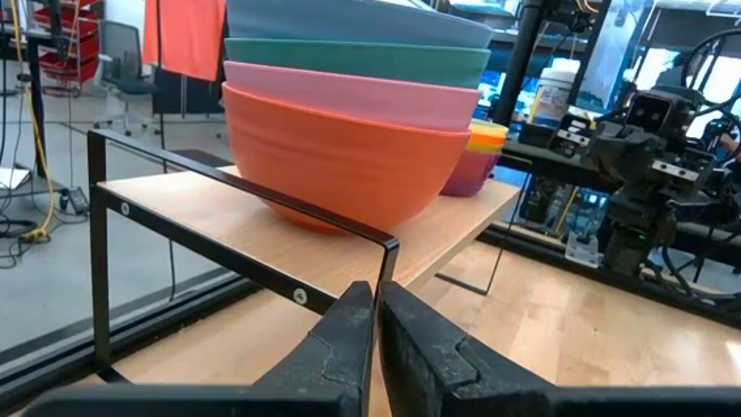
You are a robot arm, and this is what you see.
How far off is the teal plastic bowl at (428, 64) from whoever took this picture? [centimetres] Just the number. 18.7
the pink bowl at (404, 103), width
[centimetres] Just the number. 1.7
Not the length, the width: how wide is the teal plastic bowl at (428, 64)? [centimetres] Just the number. 1.3
So how far away from us is the red bowl at (366, 169) in this picture? [centimetres] Just the number. 20.3
Along its longest axis, how long is the red bowl at (366, 169)? [centimetres] Just the number. 11.8
